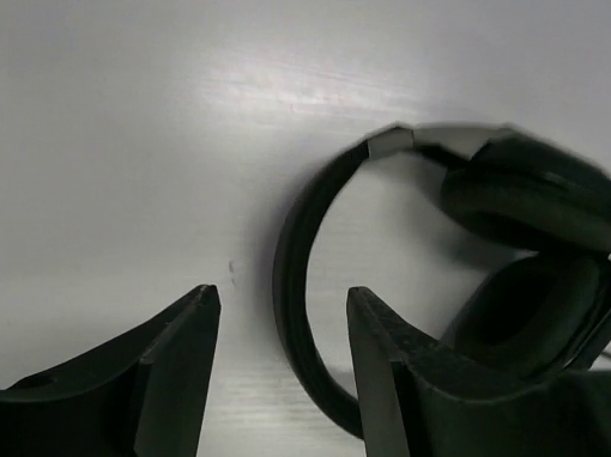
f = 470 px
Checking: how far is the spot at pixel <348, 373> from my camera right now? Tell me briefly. Close to 25.3 cm.
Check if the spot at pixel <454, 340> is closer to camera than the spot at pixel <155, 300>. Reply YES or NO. NO
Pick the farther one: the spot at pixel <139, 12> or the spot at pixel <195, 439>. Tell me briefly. It would be the spot at pixel <139, 12>.
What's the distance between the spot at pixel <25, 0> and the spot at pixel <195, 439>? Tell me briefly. I get 19.6 cm.
